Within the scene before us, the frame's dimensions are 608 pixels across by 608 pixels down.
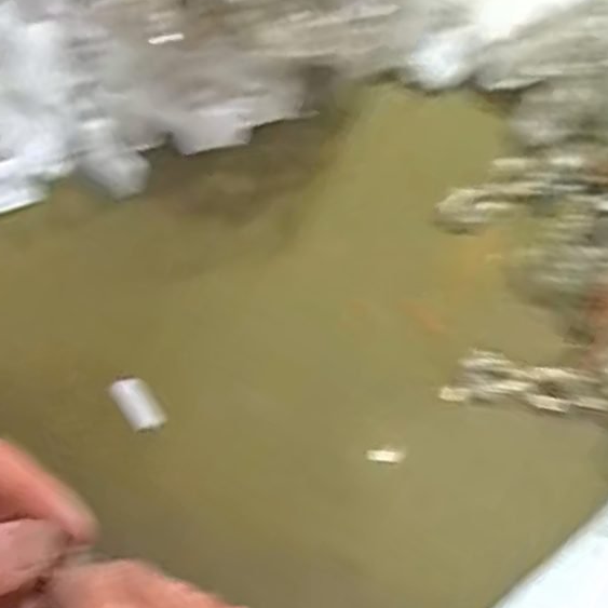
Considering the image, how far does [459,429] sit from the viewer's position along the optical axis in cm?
35.7

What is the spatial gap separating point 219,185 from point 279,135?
0.037 meters

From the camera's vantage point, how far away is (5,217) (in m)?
0.365

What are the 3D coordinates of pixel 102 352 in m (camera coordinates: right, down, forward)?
(-0.089, 0.021, 0.353)

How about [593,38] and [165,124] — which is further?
[593,38]

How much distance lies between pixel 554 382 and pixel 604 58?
6.67 inches

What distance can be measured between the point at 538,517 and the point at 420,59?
0.730 ft

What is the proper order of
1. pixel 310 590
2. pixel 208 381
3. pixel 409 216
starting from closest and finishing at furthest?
1. pixel 310 590
2. pixel 208 381
3. pixel 409 216

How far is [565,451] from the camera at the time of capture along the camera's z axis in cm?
35.7

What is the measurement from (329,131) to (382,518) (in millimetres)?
185

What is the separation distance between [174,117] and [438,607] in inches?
9.43

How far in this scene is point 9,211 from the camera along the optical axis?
0.365 meters

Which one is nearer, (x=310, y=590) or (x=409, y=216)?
(x=310, y=590)

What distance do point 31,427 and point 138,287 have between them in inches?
3.18

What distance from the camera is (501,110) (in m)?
0.433

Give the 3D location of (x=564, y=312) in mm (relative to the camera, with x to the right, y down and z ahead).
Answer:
(112, 6, 384)

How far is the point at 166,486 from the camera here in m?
0.327

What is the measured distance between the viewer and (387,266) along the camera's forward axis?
0.392 m

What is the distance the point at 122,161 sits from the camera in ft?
1.243

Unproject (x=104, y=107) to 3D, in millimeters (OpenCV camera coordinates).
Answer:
(-90, -87, 373)

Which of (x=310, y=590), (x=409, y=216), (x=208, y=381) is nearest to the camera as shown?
(x=310, y=590)

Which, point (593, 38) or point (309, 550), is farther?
point (593, 38)

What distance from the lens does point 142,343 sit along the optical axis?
35.9 centimetres
